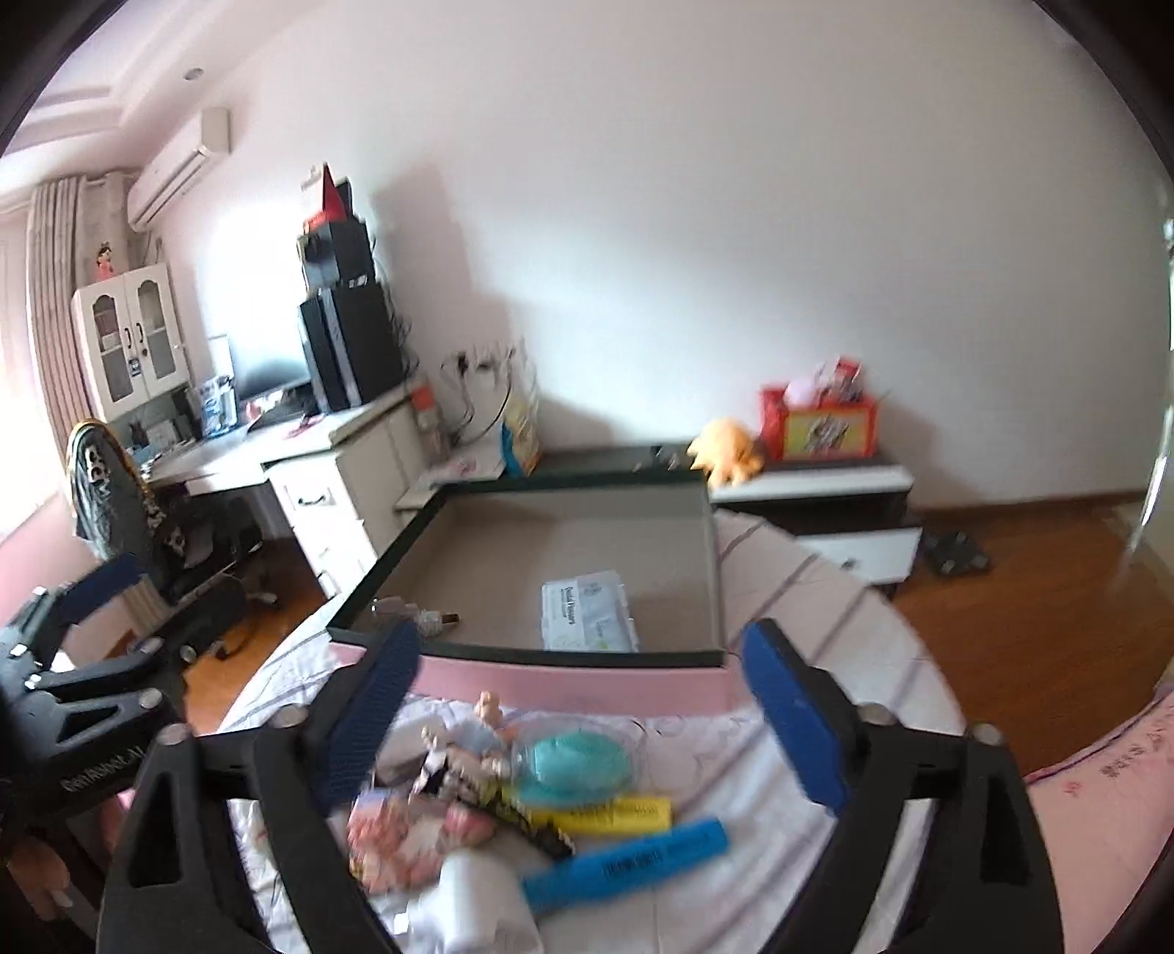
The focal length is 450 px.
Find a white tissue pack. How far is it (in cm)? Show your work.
Pixel: (588, 610)
Endpoints: (541, 612), (629, 612)
Size in pixels = 629 − 541 = 88 px
Physical size ≈ 6.3 cm
Depth = focal length × physical size / size in pixels = 450 × 6.3 / 88 = 32.2 cm
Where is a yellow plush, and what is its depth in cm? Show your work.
Pixel: (727, 448)
Endpoints: (703, 427), (747, 480)
Size in pixels = √((747 − 703)² + (480 − 427)²) = 69 px
Physical size ≈ 18.3 cm
Depth = focal length × physical size / size in pixels = 450 × 18.3 / 69 = 119.3 cm
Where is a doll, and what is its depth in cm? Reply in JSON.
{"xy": [489, 708], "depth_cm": 25.3}
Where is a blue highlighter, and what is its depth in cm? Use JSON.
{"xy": [639, 852], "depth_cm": 17.2}
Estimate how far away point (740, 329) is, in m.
1.244
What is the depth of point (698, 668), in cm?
23.6
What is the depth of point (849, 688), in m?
0.238
